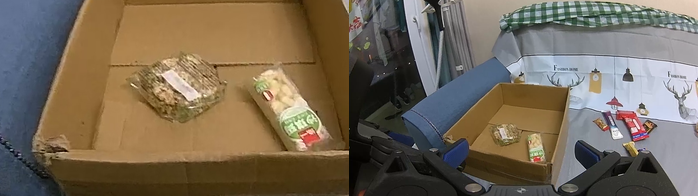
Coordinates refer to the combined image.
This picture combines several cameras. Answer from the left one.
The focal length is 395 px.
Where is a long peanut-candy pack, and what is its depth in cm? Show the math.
Position in the image: (290, 109)
Edges: (271, 125), (307, 102)
Size in pixels = √((307 − 271)² + (125 − 102)²) = 43 px
Real size ≈ 4.4 cm
Distance from the camera = focal length × real size / size in pixels = 395 × 4.4 / 43 = 40.4 cm
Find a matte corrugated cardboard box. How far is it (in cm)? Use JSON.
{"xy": [225, 185], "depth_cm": 31.3}
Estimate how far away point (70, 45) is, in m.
0.37
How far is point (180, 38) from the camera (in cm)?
51.8
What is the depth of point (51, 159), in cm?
28.8
